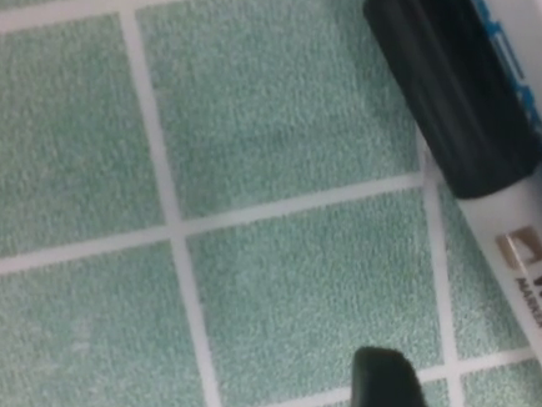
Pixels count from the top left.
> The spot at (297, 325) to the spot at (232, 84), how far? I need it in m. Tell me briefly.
The distance of the spot at (297, 325) from the spot at (232, 84) is about 0.047 meters.
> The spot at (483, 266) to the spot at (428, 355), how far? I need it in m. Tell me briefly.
The distance of the spot at (483, 266) from the spot at (428, 355) is about 0.020 meters.
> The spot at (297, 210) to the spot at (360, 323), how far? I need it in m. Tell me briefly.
The distance of the spot at (297, 210) from the spot at (360, 323) is about 0.026 meters.
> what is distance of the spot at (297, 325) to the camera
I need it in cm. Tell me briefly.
The camera sees the spot at (297, 325) at a depth of 14.4 centimeters.
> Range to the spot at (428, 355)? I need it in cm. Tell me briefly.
The spot at (428, 355) is at a depth of 14.9 centimeters.
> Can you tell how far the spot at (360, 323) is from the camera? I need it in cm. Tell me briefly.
In this image, the depth of the spot at (360, 323) is roughly 14.5 centimeters.
